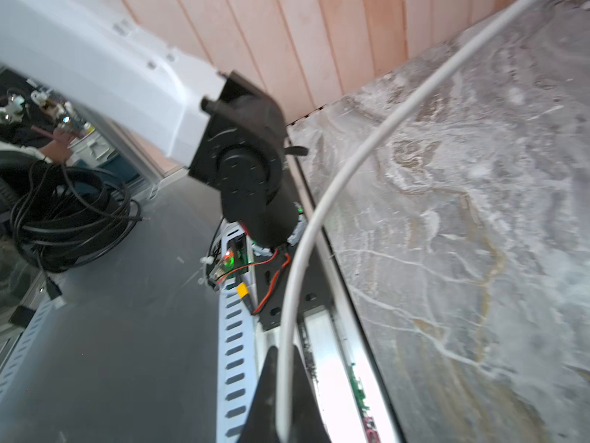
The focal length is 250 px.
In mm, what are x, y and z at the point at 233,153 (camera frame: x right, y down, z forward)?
(-44, -45, 169)

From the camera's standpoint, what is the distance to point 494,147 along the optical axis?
25.2cm

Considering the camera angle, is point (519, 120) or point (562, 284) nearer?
point (562, 284)

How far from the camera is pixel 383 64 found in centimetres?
50.7

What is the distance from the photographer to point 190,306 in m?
0.277

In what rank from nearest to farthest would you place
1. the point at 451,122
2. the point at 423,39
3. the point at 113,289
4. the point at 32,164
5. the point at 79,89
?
the point at 79,89, the point at 451,122, the point at 113,289, the point at 32,164, the point at 423,39

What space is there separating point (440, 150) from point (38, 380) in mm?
550

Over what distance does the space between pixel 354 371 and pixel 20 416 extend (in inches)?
15.45

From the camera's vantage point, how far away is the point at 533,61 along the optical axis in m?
0.304

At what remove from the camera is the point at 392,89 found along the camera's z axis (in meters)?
0.385

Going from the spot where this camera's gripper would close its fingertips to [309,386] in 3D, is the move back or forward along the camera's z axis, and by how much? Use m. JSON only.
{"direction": "back", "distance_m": 0.022}

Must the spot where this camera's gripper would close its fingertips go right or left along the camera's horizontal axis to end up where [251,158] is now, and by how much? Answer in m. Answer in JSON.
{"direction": "left", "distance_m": 0.024}

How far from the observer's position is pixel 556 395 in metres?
0.143

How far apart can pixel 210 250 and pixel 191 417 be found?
0.166m

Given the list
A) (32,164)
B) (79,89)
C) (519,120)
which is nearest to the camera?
(79,89)

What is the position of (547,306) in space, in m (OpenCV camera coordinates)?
(0.158, 0.050, 0.166)

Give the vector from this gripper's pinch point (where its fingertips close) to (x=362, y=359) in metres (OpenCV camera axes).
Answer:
(0.055, 0.046, 0.092)

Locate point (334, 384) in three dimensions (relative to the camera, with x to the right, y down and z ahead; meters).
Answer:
(0.028, 0.111, 0.184)

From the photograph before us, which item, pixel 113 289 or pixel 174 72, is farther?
pixel 113 289

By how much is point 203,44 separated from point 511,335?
53.1cm

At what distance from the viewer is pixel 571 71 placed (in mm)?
272

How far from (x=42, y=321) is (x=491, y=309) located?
581 millimetres

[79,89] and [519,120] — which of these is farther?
[519,120]

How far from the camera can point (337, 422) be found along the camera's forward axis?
170mm

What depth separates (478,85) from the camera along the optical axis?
31.5cm

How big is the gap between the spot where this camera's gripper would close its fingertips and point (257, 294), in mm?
153

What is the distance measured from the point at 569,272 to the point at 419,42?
1.597ft
